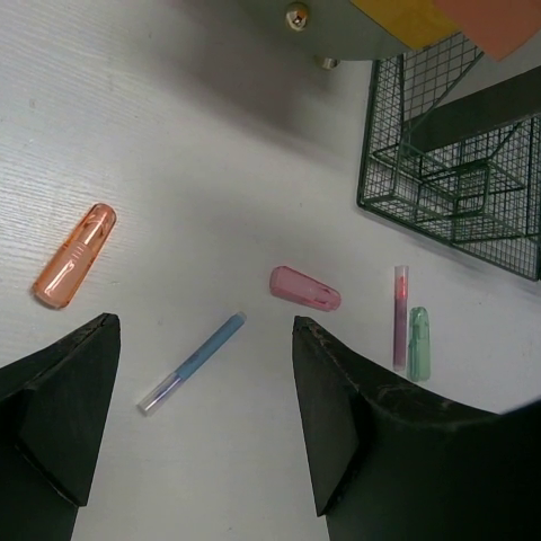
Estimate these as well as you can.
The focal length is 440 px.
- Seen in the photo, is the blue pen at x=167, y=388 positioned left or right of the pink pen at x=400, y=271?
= left
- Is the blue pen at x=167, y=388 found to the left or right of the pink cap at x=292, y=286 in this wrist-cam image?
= left
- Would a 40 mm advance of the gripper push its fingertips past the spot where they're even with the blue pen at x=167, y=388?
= nope
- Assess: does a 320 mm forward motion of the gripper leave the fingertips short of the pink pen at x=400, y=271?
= nope
